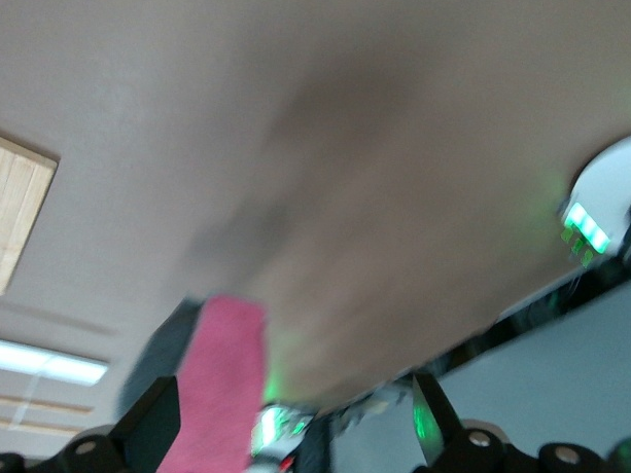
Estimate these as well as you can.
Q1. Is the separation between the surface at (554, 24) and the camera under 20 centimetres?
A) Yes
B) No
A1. B) No

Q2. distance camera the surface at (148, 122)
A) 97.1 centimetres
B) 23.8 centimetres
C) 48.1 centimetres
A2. C) 48.1 centimetres

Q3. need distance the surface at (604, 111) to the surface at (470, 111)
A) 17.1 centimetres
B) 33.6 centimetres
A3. A) 17.1 centimetres

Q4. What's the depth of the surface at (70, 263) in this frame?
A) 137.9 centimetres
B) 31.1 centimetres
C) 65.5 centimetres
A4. C) 65.5 centimetres

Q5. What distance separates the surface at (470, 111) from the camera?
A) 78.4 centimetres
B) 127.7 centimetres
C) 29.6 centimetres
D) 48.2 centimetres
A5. D) 48.2 centimetres

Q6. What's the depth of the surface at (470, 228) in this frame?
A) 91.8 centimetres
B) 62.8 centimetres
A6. B) 62.8 centimetres

